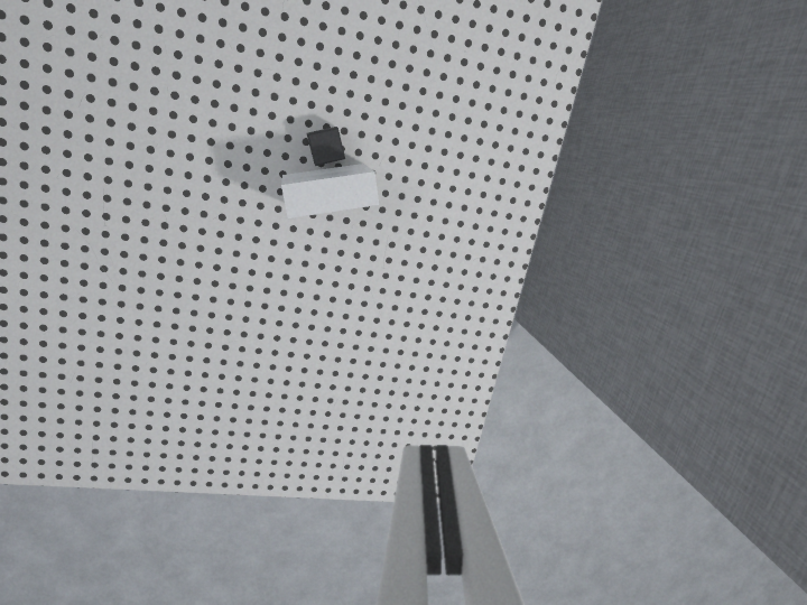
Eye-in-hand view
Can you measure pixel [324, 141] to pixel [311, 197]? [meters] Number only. 0.05
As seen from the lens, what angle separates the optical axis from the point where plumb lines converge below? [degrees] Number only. 22
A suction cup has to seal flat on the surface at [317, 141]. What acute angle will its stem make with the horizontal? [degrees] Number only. 89
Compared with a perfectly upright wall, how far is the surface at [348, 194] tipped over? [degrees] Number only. 90
